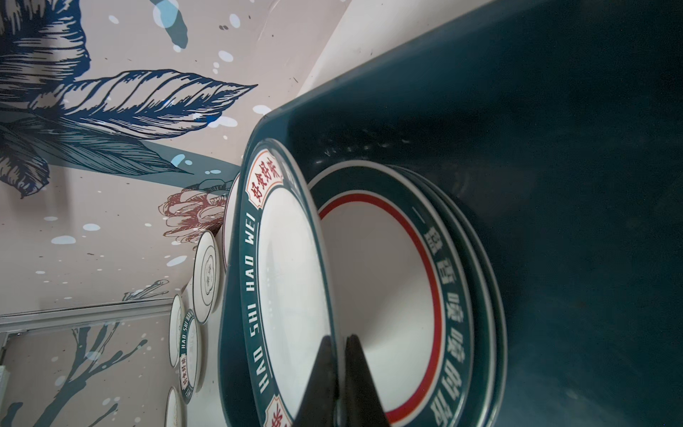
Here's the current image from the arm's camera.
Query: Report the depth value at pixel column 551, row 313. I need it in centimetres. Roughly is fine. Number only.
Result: 11
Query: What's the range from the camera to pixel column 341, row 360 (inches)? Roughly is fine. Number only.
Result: 3
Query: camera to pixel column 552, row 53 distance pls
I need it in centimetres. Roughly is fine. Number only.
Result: 8
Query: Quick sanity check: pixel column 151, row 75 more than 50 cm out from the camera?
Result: nope
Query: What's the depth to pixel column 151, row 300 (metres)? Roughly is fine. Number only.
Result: 0.74
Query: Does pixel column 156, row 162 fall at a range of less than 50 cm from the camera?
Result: yep
